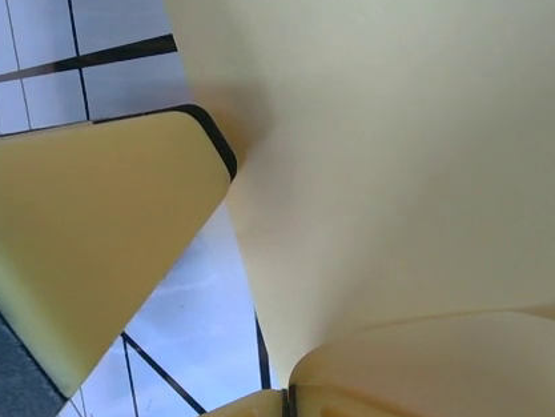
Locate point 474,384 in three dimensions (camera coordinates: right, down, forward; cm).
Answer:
(2.6, 2.3, 6.8)

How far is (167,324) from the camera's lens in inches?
6.22

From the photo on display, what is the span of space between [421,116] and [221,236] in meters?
0.062

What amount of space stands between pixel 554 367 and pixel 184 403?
12.5cm

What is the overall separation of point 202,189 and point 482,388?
0.049 metres

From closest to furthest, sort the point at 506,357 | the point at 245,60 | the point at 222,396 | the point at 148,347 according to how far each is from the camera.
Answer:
1. the point at 506,357
2. the point at 245,60
3. the point at 222,396
4. the point at 148,347

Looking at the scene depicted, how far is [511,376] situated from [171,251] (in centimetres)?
4.9

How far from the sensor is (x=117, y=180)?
7.4cm

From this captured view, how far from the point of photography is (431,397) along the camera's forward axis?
0.075 metres

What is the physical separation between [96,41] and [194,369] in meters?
0.101

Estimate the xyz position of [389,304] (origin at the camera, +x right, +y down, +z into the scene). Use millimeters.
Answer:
(17, 14, 78)

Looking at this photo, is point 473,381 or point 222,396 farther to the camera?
point 222,396

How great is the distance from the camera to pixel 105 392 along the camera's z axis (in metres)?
0.246

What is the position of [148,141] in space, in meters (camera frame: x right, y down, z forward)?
(-0.019, -0.010, 0.078)

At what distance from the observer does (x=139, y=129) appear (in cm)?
7.7

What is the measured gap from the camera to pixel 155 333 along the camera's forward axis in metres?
0.169

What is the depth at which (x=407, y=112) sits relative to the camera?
68 mm

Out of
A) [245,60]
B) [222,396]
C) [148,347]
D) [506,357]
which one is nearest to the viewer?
[506,357]

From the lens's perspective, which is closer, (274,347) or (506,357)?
(506,357)

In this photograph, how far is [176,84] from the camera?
0.395ft

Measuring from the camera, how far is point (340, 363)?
0.091m

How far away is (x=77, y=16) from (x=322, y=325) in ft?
0.429

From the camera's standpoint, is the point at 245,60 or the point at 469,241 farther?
the point at 245,60
